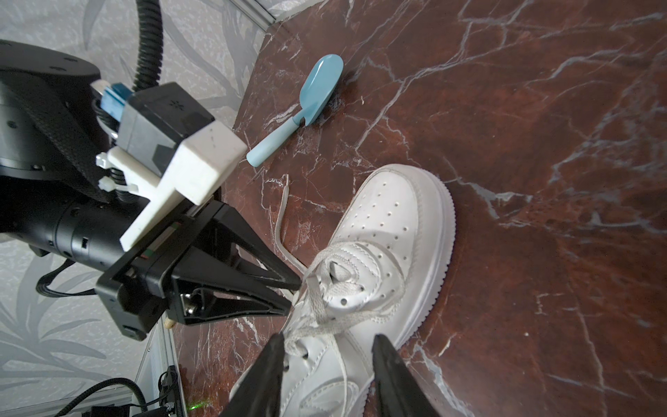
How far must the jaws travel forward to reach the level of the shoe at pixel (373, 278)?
Estimated 1.8 in.
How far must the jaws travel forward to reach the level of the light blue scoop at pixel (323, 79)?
Estimated 11.4 in.
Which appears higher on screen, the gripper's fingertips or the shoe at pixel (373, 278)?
In the image, the shoe at pixel (373, 278) appears higher than the gripper's fingertips.
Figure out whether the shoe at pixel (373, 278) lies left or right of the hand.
right
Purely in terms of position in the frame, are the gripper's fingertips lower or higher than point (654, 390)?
The gripper's fingertips are higher in the frame.
